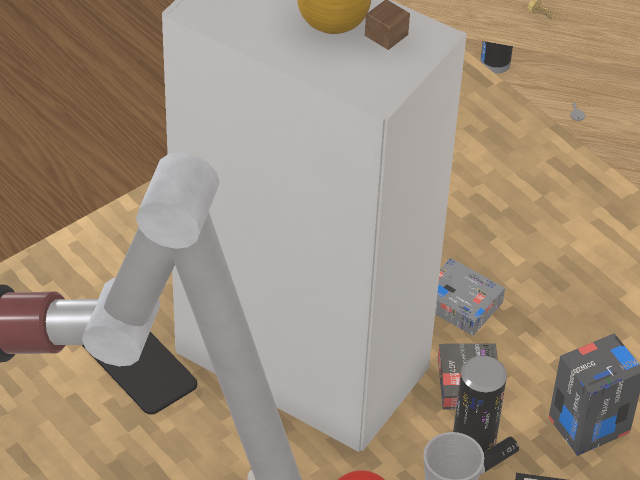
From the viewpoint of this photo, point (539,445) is 2.4 meters away.
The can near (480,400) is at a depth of 2.3 meters.
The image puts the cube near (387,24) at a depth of 2.0 meters.
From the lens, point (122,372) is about 2.4 meters away.
